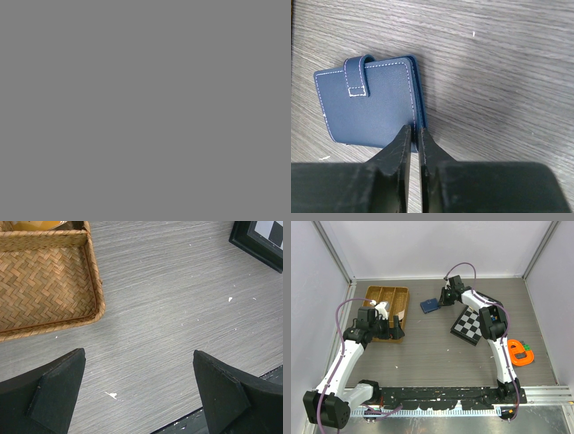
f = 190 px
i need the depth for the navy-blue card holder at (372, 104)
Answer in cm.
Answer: 15.1 cm
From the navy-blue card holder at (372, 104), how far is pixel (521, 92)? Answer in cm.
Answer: 10.8 cm
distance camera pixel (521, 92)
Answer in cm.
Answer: 12.3 cm
